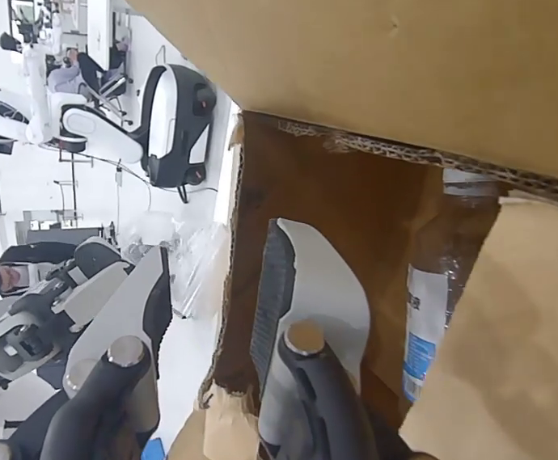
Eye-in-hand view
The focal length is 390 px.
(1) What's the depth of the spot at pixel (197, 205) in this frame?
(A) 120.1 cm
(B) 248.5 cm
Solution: (B)
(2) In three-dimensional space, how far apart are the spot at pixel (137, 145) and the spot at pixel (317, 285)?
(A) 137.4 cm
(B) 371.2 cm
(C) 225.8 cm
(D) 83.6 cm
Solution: (C)
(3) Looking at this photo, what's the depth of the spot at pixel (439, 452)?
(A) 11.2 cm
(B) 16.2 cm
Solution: (A)
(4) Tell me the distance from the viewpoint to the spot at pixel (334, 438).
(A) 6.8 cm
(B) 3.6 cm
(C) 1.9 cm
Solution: (A)
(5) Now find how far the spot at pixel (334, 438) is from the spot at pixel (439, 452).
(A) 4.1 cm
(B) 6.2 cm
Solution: (B)
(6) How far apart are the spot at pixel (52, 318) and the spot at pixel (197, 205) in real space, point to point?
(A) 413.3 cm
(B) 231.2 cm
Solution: (B)
